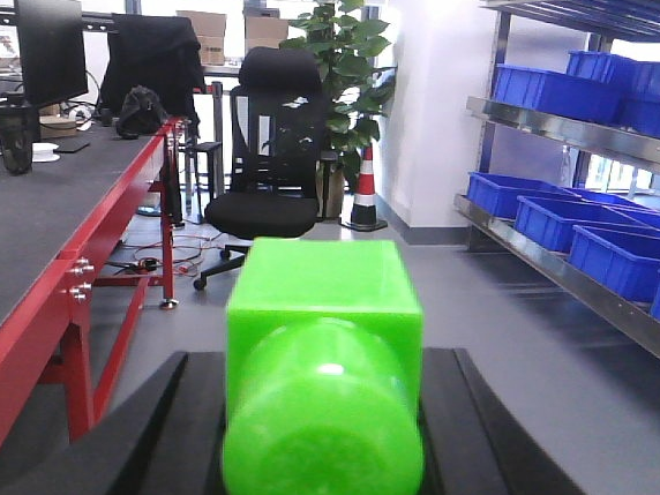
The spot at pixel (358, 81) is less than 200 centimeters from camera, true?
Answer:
No
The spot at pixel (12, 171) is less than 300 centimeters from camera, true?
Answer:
Yes
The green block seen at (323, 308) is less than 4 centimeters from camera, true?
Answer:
No
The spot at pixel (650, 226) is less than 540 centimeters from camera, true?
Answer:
Yes
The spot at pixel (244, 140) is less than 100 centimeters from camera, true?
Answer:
No
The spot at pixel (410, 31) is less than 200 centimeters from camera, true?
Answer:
No
